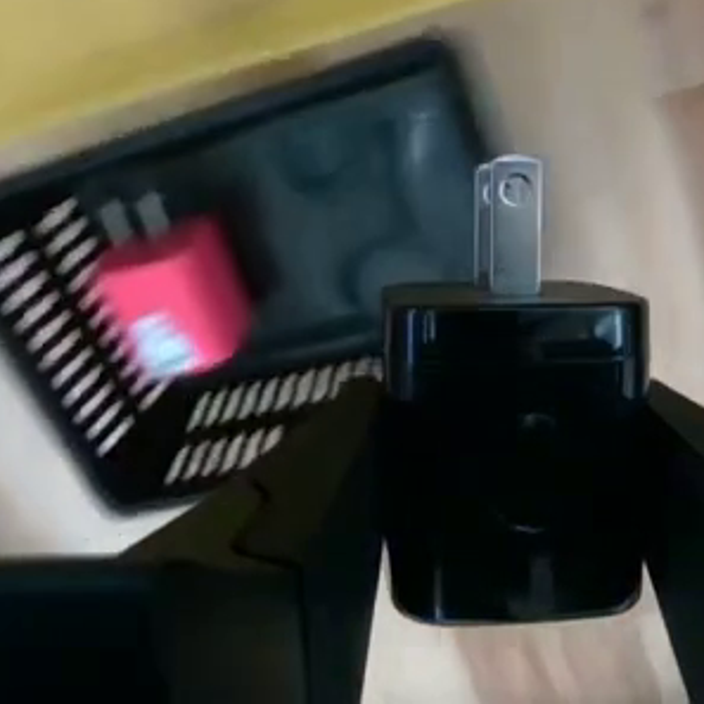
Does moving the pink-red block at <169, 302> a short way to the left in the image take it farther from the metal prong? Yes
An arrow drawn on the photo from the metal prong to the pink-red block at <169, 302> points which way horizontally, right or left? Left
